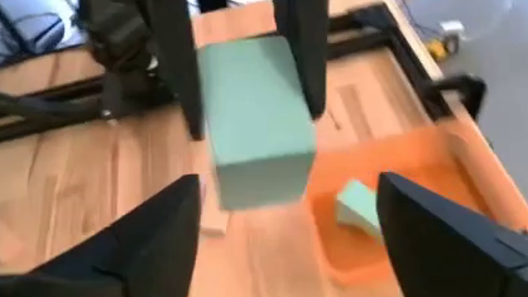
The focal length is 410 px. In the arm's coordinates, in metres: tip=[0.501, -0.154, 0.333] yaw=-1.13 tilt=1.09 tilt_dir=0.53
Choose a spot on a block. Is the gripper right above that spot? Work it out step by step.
Block: at (253, 132)
Going straight down, the gripper lands: below the image
Gap right in the image ≈ -0.010 m
Gap up in the image ≈ 0.018 m
Image right, in the arm's axes = (cos(yaw), sin(yaw)) = (cos(-1.13), sin(-1.13)) = (0.427, -0.904)
Image up, in the arm's axes = (-sin(yaw), cos(yaw)) = (0.904, 0.427)
Move = gap right × image right + gap up × image up = -0.010 × (0.427, -0.904) + 0.018 × (0.904, 0.427) = (0.012, 0.017) m
Target = tip + move = (0.501, -0.154) + (0.012, 0.017) = (0.513, -0.137) m
Length of the move = √(0.012² + 0.017²) = 0.021 m
Lined up (within 0.02 m)? 0.021 ≥ 0.02, so no
